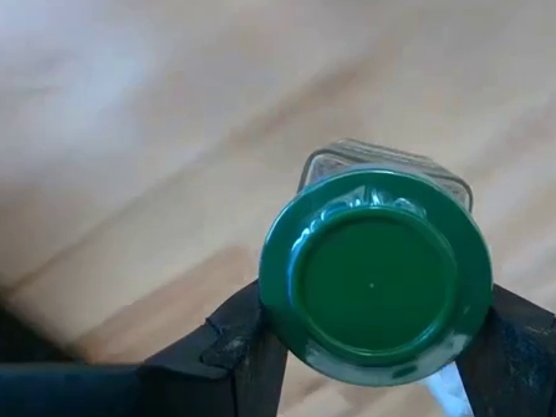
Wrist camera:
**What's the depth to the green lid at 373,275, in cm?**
The depth is 7.3 cm.

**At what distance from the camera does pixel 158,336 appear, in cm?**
The depth is 24.8 cm.

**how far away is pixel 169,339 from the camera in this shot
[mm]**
Pixel 169,339 sits about 250 mm away.

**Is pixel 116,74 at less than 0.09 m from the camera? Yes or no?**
no

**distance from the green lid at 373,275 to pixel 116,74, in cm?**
I'd say 16.6 cm.

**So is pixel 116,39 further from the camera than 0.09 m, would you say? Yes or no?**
yes

